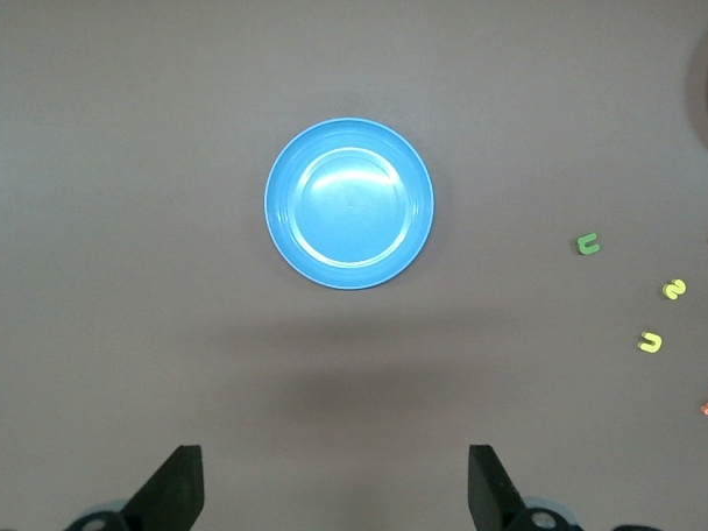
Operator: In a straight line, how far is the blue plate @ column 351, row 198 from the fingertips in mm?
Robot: 415 mm
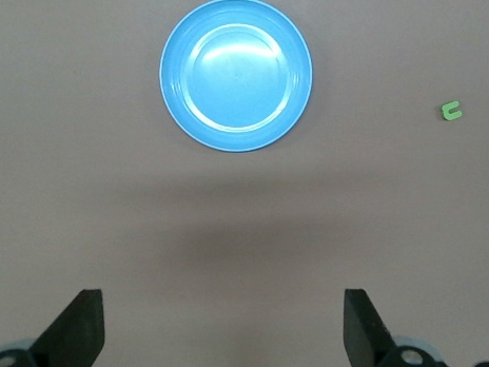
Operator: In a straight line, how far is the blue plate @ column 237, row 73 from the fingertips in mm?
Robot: 414 mm
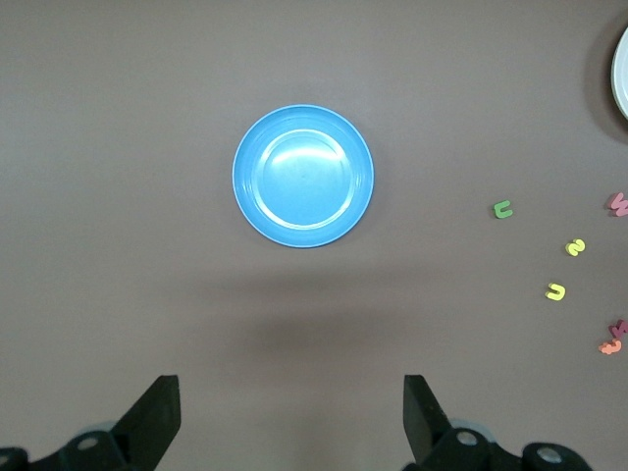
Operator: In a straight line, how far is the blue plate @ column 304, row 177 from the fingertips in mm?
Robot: 415 mm
